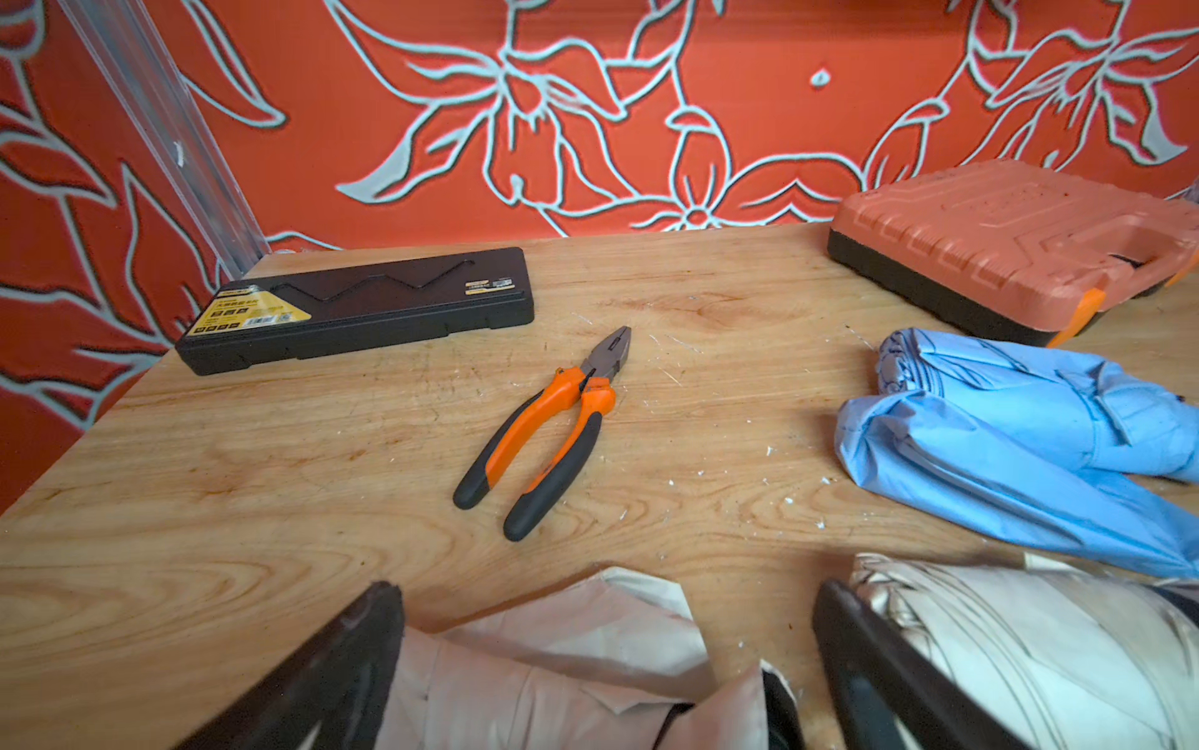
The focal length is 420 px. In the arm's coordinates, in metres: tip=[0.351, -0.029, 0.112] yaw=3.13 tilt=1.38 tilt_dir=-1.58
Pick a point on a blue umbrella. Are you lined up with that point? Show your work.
Blue umbrella: pixel (1038, 389)
Going straight down, the gripper lands at: (610, 688)
Error right in the picture ≈ 0.230 m
Error up in the picture ≈ 0.126 m
Picture right, in the arm's axes = (cos(yaw), sin(yaw)) = (cos(3.13), sin(3.13)) = (-1.000, 0.012)
Picture up, in the arm's axes = (-sin(yaw), cos(yaw)) = (-0.012, -1.000)
Move = error right · picture right + error up · picture up = 0.230 · (-1.000, 0.012) + 0.126 · (-0.012, -1.000) = (-0.232, -0.123) m
New position = tip + move = (0.351, -0.029) + (-0.232, -0.123) = (0.119, -0.152) m
Distance to move = √((-0.232)² + (-0.123)²) = 0.263 m
Lined up (within 0.02 m)? 0.263 ≥ 0.02, so no
